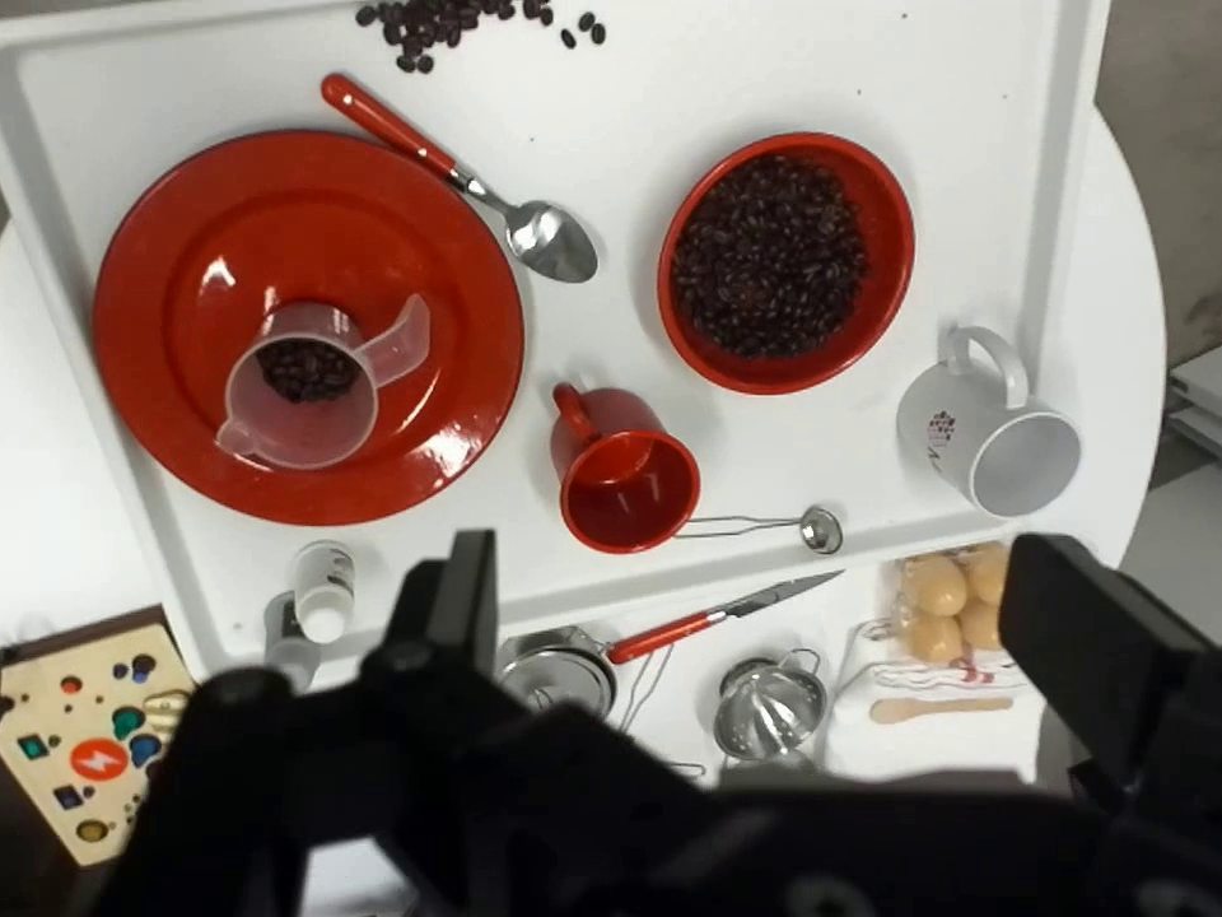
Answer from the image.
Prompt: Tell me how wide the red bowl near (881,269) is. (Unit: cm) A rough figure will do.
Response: 16 cm

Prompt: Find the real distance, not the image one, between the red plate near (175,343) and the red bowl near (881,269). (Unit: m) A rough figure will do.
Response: 0.45 m

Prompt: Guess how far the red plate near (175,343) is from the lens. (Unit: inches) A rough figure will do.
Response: 23 in

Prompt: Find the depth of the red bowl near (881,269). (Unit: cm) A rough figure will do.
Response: 60 cm

